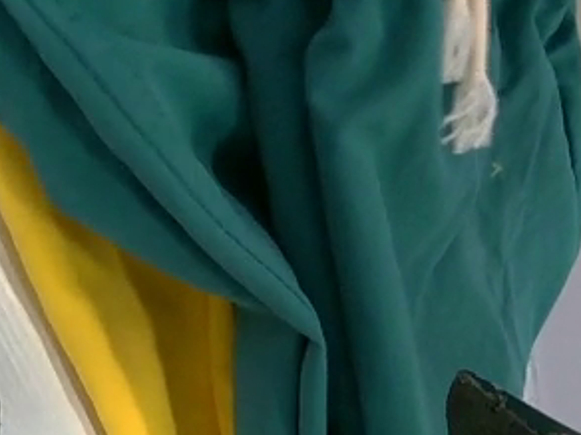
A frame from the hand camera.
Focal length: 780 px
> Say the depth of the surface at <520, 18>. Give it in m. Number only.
0.306
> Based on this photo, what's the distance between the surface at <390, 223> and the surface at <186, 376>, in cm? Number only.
7.3
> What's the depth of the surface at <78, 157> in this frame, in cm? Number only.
16.6
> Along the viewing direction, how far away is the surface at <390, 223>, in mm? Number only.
203
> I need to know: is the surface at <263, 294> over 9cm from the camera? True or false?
True.
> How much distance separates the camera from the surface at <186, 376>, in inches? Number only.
8.6
